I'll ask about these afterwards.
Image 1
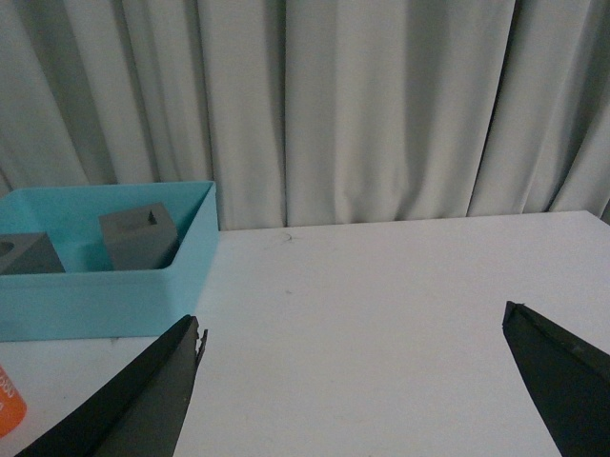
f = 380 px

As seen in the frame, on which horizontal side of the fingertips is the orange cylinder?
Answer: left
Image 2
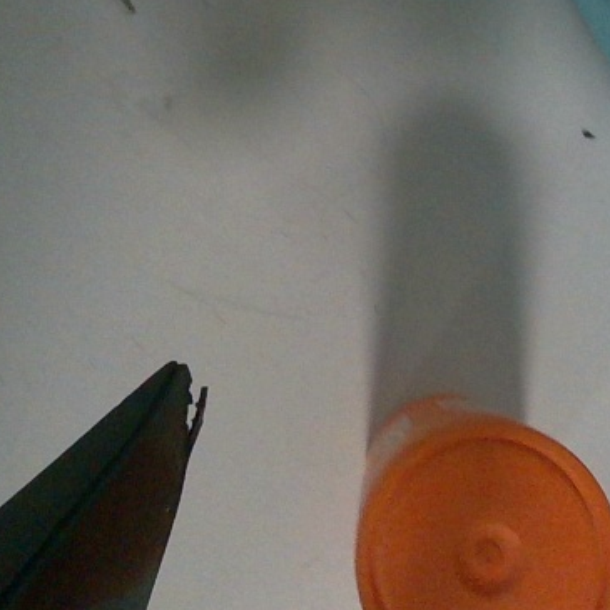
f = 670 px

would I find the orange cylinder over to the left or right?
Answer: right
